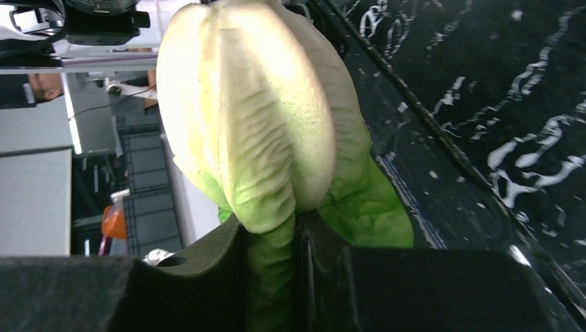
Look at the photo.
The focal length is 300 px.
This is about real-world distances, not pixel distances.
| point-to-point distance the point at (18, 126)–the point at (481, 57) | 366.6 cm |
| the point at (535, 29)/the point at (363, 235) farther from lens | The point at (535, 29) |
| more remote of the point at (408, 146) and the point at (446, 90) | The point at (408, 146) |
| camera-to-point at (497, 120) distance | 22.5 cm |
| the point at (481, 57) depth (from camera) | 22.8 cm |
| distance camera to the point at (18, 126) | 272.1 cm |
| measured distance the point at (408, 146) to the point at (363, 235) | 20.2 cm |
